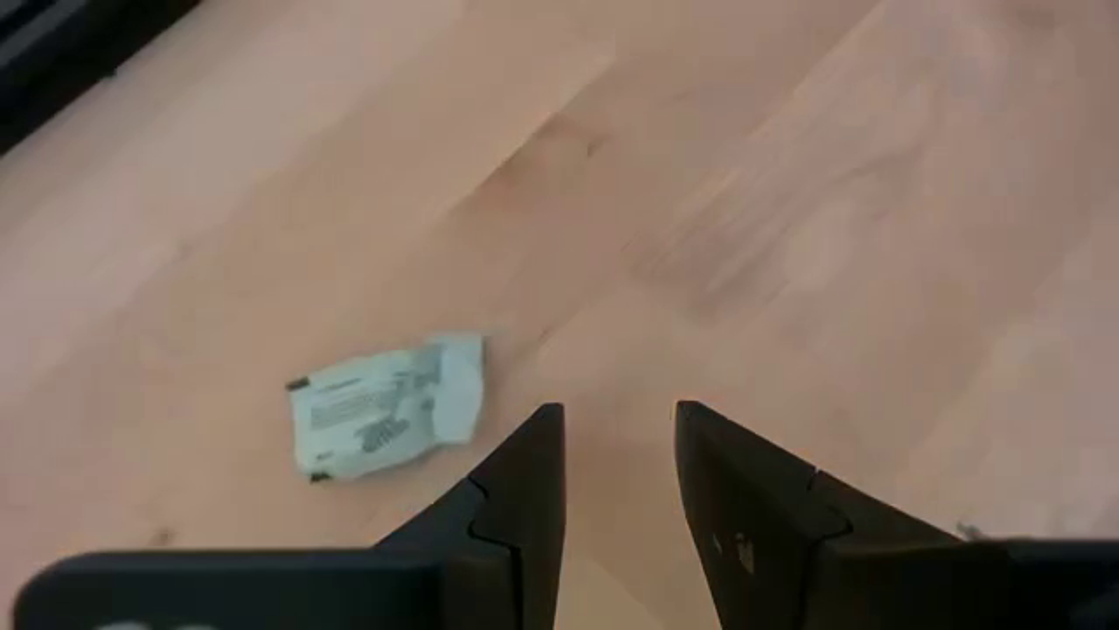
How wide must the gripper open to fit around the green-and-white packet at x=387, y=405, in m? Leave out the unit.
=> 0.029
